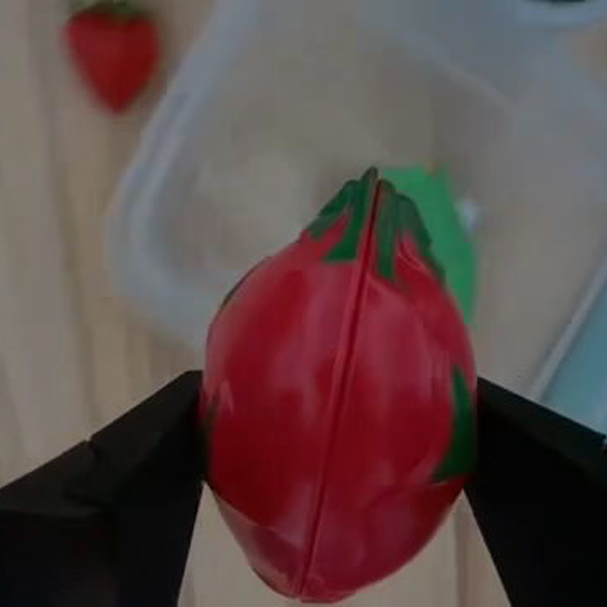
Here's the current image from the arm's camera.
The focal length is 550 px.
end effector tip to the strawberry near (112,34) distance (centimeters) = 14.4
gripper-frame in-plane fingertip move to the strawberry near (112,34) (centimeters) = 6.5 to the left, 7.9 up
